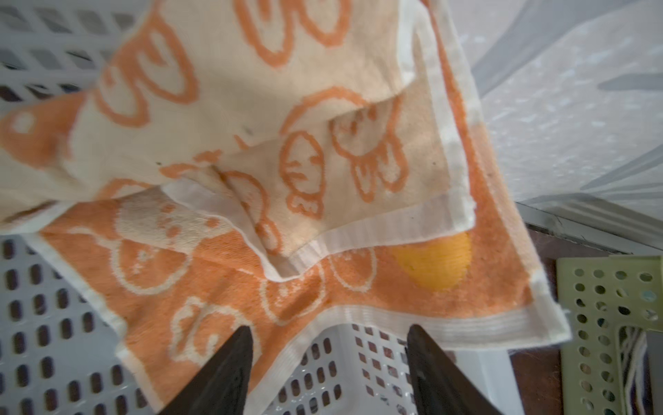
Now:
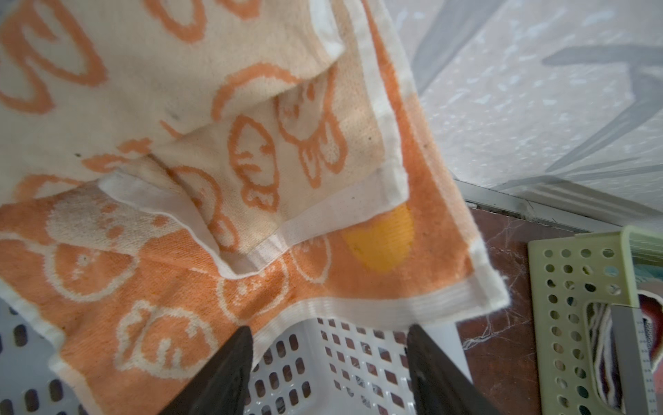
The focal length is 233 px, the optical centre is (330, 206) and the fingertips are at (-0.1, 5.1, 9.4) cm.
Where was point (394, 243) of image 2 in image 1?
[451, 265]
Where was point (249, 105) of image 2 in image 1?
[314, 123]
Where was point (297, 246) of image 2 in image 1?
[338, 253]
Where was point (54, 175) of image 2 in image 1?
[132, 179]
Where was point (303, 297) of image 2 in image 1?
[339, 303]
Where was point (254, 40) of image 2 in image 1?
[333, 66]
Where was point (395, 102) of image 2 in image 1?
[461, 130]
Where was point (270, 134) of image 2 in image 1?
[321, 145]
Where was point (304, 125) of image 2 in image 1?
[361, 142]
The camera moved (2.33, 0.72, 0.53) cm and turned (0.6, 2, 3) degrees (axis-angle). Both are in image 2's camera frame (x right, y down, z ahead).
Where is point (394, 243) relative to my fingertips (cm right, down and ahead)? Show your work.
Match in image 1: (451, 265)
Lens distortion: small
Without the rotation = (451, 265) rotated by (-0.6, -2, -3) degrees = (444, 260)
Shift in x = 444 − 394 = 50 px
Pixels from centre = 444 − 330 = 114 px
Depth = (focal length × move right − pixels from centre × move ahead) ÷ shift = (233 × 2.33 − 114 × 0.53) ÷ 50 = (542.89 − 60.42) ÷ 50 = 482.47 ÷ 50 = 9.6 cm
Right of the camera = (x − centre x) × depth ÷ focal length = (394 − 330) × 9.6 ÷ 233 = 2.6 cm
Down from the camera = (y − centre y) × depth ÷ focal length = (243 − 206) × 9.6 ÷ 233 = 1.5 cm
Offset = (right, down, depth) − fingertips = (2.6, 1.5, 9.6) − (-0.1, 5.1, 9.4) = (2.7, -3.6, 0.2) cm
Between the fingers? no
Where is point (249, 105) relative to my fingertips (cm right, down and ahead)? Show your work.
Match in image 1: (314, 123)
Lens distortion: small
Without the rotation = (314, 123) rotated by (-0.6, -2, -3) degrees = (302, 127)
Shift in x = 302 − 249 = 53 px
Pixels from centre = 302 − 330 = -28 px
Depth = (focal length × move right − pixels from centre × move ahead) ÷ shift = (233 × 2.33 − (-28) × 0.53) ÷ 53 = (542.89 − (-14.84)) ÷ 53 = 557.73 ÷ 53 = 10.5 cm
Right of the camera ≈ -3.7 cm
Down from the camera ≈ -4.3 cm
Offset = (right, down, depth) − fingertips = (-3.7, -4.3, 10.5) − (-0.1, 5.1, 9.4) = (-3.6, -9.4, 1.1) cm
Between the fingers? no
